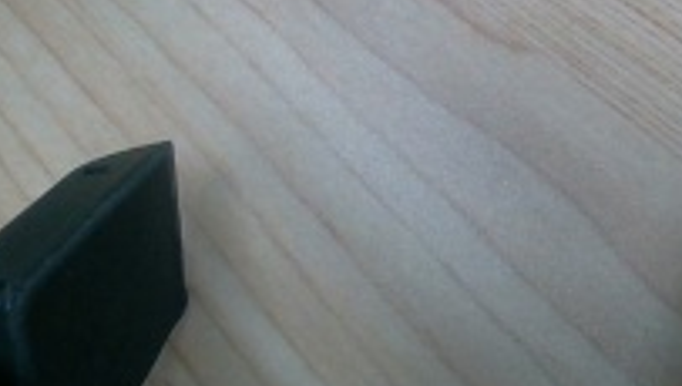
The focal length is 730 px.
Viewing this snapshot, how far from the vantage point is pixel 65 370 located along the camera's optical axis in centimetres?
6.9

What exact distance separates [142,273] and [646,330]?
6.5 centimetres

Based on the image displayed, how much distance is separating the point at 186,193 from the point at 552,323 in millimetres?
57

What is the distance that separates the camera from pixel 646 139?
0.355ft

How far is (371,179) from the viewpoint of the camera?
110 millimetres

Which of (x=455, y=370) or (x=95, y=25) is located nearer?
(x=455, y=370)

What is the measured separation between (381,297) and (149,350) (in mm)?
32

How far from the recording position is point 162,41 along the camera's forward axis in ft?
0.403

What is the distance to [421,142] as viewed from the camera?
0.111 meters

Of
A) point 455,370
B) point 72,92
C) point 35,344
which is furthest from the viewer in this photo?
point 72,92

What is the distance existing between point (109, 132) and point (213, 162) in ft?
0.058

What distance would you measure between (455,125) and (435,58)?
1.3 centimetres

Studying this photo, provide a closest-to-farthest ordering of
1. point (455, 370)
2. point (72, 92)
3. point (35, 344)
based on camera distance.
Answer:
1. point (35, 344)
2. point (455, 370)
3. point (72, 92)

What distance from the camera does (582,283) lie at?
0.329ft

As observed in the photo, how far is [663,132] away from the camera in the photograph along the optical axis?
0.109m

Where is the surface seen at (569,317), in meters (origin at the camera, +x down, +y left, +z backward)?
(0.017, -0.031, -0.099)

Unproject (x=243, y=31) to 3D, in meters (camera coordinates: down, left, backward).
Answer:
(-0.027, 0.016, -0.122)

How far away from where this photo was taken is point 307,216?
0.355ft

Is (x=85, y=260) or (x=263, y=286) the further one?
(x=263, y=286)

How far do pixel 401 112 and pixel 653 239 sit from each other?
0.042m

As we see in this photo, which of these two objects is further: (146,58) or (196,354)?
(146,58)

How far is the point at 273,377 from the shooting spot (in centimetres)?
9.9

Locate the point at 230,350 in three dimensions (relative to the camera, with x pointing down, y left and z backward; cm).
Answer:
(2.1, 1.5, -10.1)
